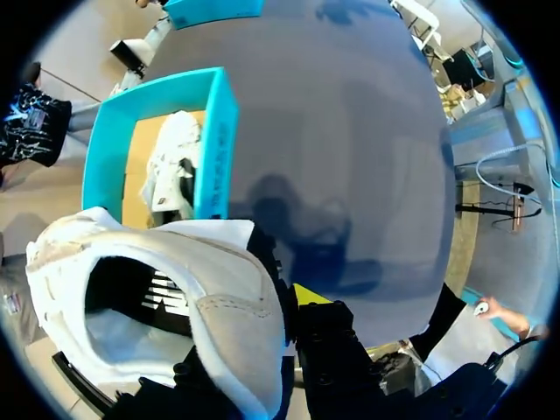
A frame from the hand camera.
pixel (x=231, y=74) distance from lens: 0.342 m
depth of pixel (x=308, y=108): 0.351 m
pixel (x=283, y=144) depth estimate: 0.355 m
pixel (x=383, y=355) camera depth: 1.232 m
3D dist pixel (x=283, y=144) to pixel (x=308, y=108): 0.104 m
